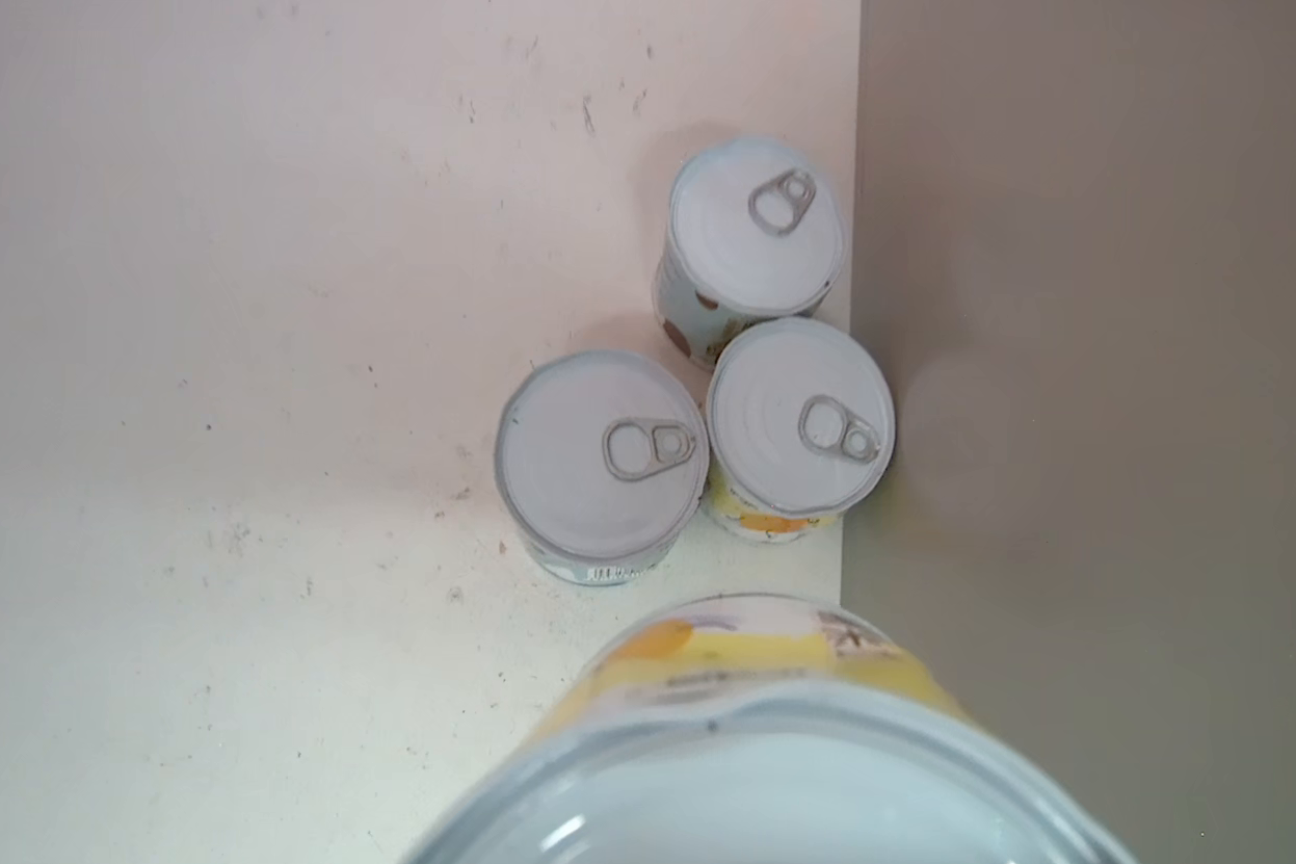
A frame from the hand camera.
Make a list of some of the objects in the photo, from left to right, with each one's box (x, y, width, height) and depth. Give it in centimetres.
white tin can: [495, 350, 214, 236]; 24.7 cm
white tin can: [654, 137, 194, 231]; 28.2 cm
white tin can: [706, 318, 190, 224]; 26.7 cm

